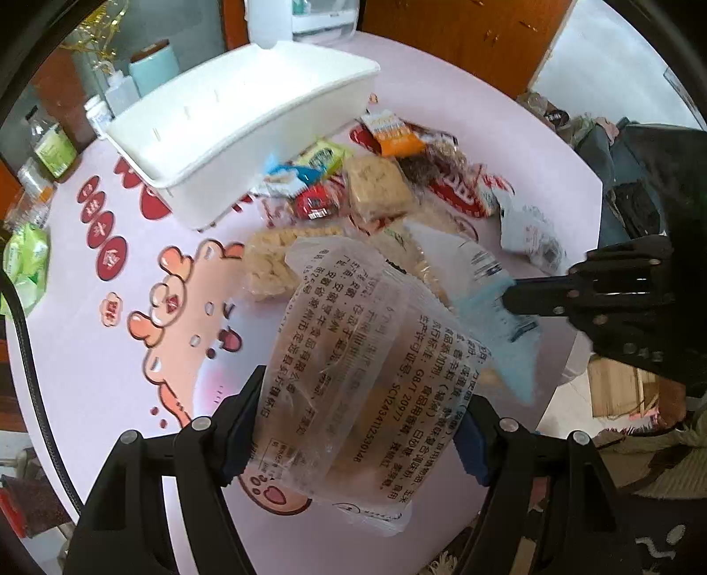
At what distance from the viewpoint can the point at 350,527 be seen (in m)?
0.164

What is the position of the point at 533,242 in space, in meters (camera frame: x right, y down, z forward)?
(0.192, -0.061, 0.237)

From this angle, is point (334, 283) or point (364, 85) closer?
point (334, 283)

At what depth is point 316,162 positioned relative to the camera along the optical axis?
261 mm

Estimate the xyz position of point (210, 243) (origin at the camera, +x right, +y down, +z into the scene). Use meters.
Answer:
(-0.137, -0.055, 0.234)

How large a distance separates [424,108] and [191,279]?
422 mm

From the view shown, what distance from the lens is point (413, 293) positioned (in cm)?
9.9

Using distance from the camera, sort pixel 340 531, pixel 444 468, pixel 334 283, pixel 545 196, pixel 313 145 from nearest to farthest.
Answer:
1. pixel 334 283
2. pixel 340 531
3. pixel 444 468
4. pixel 313 145
5. pixel 545 196

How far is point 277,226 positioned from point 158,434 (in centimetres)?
22.2

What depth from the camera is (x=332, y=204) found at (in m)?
0.229

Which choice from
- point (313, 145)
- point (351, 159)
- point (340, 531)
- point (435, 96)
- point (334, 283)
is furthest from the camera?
point (435, 96)

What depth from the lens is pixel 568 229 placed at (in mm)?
304

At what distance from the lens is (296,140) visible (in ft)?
0.832

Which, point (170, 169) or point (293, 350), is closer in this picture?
point (293, 350)

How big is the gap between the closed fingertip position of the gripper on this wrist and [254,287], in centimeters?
11.0

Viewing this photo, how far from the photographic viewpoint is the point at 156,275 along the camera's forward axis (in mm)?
217

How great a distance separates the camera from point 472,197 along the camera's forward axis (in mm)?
291

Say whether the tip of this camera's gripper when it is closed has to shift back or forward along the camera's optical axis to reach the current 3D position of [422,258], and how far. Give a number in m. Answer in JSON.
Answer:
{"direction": "forward", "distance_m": 0.095}

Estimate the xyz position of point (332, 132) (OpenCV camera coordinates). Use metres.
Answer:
(-0.024, -0.210, 0.296)

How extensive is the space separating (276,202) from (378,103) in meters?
0.254

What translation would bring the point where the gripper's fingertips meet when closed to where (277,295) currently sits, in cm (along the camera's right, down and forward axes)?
(-6.2, -3.9, 9.4)

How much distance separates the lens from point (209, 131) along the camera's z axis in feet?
0.956

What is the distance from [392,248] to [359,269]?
0.478 feet

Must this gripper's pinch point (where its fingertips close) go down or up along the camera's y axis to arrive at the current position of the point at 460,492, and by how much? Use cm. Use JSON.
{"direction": "down", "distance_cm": 13.4}

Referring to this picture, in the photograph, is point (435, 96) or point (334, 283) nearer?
point (334, 283)

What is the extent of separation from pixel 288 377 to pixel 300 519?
0.556 feet

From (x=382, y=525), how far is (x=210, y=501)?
19.5 centimetres
